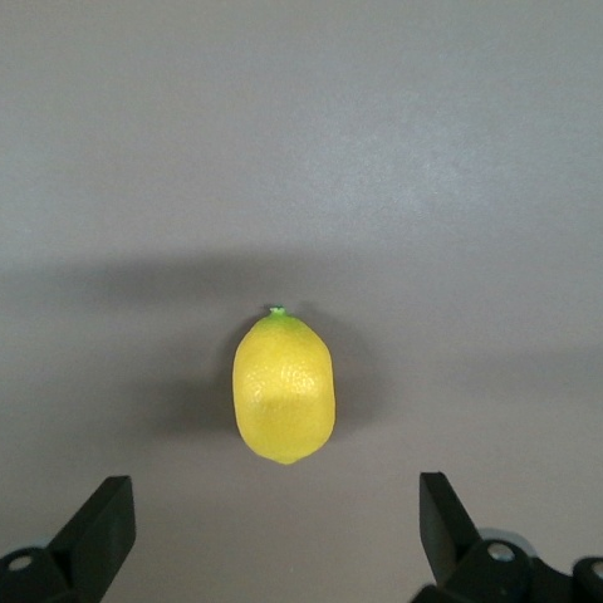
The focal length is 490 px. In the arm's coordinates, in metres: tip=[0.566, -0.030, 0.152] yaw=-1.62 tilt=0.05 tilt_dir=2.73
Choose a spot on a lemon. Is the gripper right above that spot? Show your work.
Lemon: at (284, 388)
Going straight down, the gripper lands at: (291, 383)
Offset right in the image ≈ -0.003 m
Offset up in the image ≈ -0.003 m
Image right, in the arm's axes = (cos(yaw), sin(yaw)) = (cos(-1.62), sin(-1.62)) = (-0.049, -0.999)
Image up, in the arm's axes = (-sin(yaw), cos(yaw)) = (0.999, -0.049)
Move = offset right × image right + offset up × image up = -0.003 × (-0.049, -0.999) + (-0.003) × (0.999, -0.049) = (-0.003, 0.003) m
New position = tip + move = (0.566, -0.030) + (-0.003, 0.003) = (0.563, -0.027) m
Distance to move = √((-0.003)² + 0.003²) = 0.004 m
Lined up (within 0.02 m)? 0.004 < 0.02, so yes
